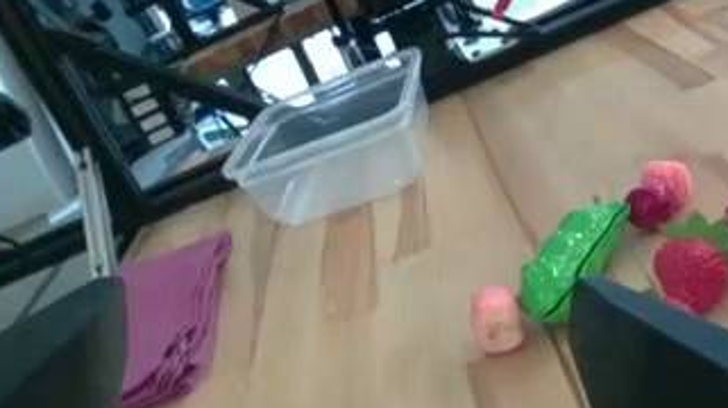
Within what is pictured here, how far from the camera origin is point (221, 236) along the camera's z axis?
0.64 m

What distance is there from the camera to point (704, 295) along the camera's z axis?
1.106 feet

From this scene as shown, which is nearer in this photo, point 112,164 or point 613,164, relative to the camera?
point 613,164

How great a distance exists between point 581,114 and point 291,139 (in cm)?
27.5

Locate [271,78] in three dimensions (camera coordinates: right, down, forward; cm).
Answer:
(-24.9, -33.4, 192.9)

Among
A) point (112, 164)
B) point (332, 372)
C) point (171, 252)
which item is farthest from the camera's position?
point (112, 164)

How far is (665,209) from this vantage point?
406 mm

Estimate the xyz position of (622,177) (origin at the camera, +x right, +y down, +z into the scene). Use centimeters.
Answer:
(16.0, -1.7, 47.5)

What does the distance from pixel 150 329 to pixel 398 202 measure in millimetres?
210

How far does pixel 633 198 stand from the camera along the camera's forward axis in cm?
41.3

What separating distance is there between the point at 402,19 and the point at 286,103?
141 mm

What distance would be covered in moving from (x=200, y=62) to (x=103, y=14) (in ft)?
1.05

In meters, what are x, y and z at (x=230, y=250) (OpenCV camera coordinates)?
(-0.118, 0.040, 0.637)

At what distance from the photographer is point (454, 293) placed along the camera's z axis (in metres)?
0.44

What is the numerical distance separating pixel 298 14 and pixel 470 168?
4.081 ft

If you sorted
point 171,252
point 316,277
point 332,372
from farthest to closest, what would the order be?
1. point 171,252
2. point 316,277
3. point 332,372

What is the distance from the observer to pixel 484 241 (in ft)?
1.58

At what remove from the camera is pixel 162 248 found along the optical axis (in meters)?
0.72

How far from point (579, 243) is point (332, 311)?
169 mm

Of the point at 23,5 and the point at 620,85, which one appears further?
the point at 23,5

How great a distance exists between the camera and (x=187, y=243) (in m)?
0.71

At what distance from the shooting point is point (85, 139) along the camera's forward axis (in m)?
0.75

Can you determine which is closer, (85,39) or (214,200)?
(85,39)
